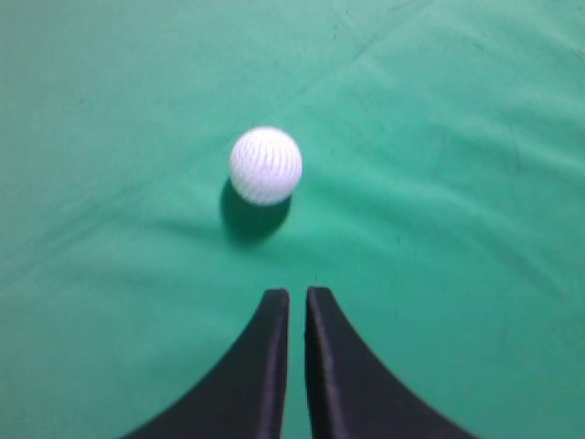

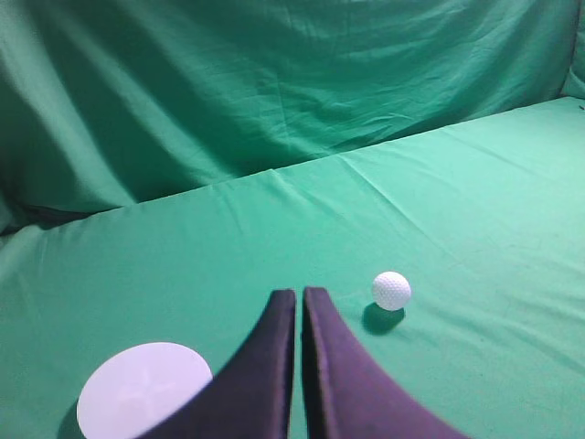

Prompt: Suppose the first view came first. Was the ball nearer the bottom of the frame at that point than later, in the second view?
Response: no

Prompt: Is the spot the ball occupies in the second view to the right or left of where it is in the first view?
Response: right

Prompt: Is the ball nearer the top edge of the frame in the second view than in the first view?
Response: no

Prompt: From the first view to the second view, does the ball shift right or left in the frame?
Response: right

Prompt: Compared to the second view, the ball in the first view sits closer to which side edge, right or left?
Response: left

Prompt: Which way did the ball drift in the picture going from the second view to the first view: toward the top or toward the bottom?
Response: toward the top

